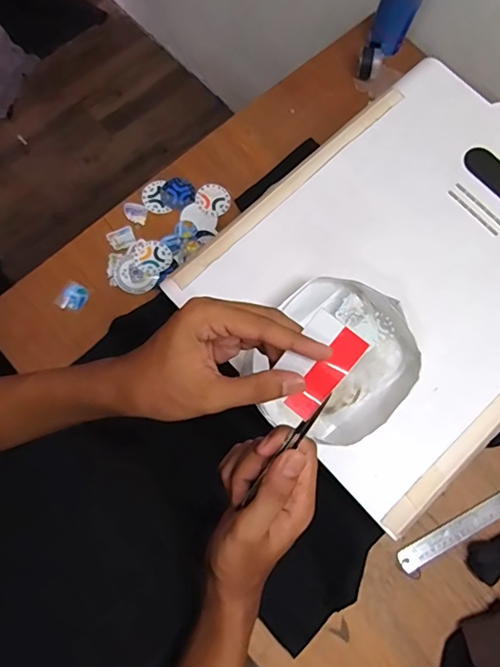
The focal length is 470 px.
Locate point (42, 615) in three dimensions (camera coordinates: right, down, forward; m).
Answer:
(-0.164, 0.223, 0.389)

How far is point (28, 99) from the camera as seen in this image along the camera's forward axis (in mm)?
1721

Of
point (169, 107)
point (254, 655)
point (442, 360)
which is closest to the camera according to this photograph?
point (442, 360)

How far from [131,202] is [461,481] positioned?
2.178 ft

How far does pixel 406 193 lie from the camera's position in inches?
24.15

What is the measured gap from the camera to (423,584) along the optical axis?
0.675m

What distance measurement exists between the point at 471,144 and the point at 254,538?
22.51 inches

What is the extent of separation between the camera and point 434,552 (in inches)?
26.84

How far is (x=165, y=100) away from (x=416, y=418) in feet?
5.218

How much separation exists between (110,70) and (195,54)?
1.444 feet

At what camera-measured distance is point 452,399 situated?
0.559 m

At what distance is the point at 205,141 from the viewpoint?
0.801 meters

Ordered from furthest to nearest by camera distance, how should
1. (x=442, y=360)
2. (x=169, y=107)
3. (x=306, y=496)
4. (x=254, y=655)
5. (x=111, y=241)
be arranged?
(x=169, y=107), (x=111, y=241), (x=254, y=655), (x=442, y=360), (x=306, y=496)

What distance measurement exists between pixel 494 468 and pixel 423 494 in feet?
0.766

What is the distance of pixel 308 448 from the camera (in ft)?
1.163

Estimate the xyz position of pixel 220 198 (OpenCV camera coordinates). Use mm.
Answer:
(-49, -226, 778)

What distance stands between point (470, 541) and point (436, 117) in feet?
1.954

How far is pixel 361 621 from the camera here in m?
0.674

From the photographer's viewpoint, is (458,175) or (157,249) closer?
(458,175)

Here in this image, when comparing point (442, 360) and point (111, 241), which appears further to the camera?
point (111, 241)

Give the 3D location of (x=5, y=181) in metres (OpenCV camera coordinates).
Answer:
(-0.866, -0.538, 1.649)

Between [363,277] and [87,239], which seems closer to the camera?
[363,277]

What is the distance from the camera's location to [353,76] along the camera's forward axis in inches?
33.01
